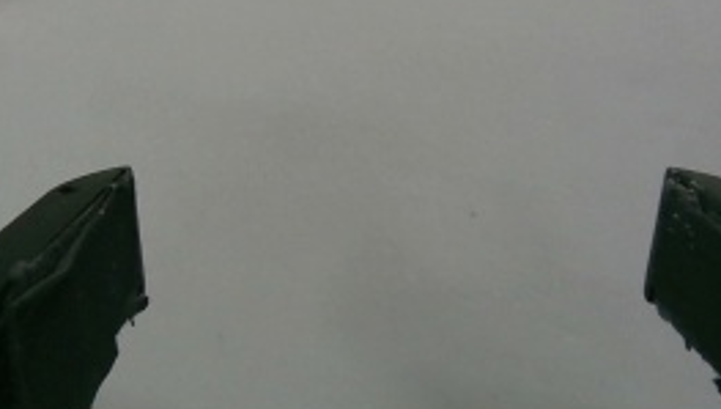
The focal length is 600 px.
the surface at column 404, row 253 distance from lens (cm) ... 16
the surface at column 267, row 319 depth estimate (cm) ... 15
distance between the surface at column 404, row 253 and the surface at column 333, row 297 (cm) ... 2
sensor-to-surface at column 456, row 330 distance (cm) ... 15
